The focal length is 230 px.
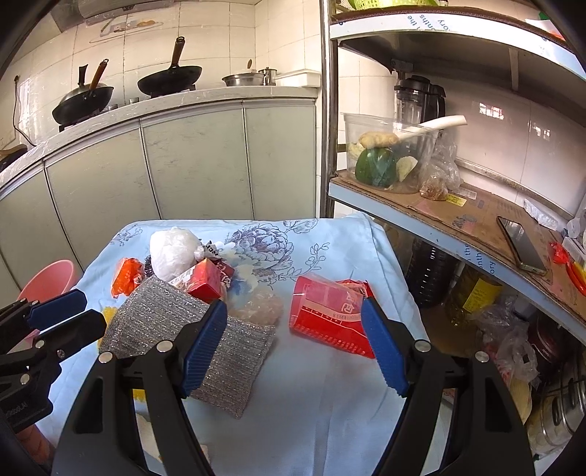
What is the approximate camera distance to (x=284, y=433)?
0.421 feet

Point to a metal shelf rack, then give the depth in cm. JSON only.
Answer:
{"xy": [426, 227], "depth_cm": 36.0}

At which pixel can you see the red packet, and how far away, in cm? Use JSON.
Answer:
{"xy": [325, 315], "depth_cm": 19.0}

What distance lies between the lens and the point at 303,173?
1.078 meters

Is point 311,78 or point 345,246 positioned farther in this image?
point 311,78

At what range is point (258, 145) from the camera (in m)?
0.861

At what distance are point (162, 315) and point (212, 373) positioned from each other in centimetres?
6.0

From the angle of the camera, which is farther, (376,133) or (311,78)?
(311,78)

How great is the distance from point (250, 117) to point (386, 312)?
2.763ft

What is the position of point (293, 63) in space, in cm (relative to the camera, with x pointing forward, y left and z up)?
(90.9, 0.1, 93.0)

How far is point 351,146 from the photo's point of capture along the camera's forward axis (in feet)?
1.533

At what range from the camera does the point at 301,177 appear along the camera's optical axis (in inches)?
42.51

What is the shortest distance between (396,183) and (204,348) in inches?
18.31

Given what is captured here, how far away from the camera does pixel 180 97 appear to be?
0.573 meters

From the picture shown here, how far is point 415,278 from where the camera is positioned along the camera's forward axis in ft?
2.144

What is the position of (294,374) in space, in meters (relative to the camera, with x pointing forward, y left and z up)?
(0.178, 0.000, -0.119)

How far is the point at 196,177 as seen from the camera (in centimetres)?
76.1

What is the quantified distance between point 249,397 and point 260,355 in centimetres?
4.2

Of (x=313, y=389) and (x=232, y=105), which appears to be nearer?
(x=313, y=389)
